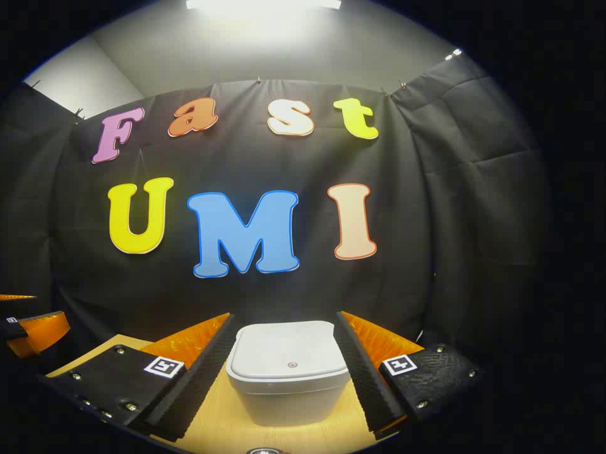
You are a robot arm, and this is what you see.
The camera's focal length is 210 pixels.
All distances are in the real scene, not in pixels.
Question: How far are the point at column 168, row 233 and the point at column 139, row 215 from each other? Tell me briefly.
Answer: ~0.139 meters

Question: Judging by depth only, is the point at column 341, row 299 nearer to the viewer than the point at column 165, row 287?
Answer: No

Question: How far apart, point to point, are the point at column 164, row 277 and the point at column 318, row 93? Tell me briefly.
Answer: ~1.018 meters

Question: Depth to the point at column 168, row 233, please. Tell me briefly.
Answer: Maybe 0.534 meters.

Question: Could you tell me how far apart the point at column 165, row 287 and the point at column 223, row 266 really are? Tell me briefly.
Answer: Straight line: 0.228 meters.

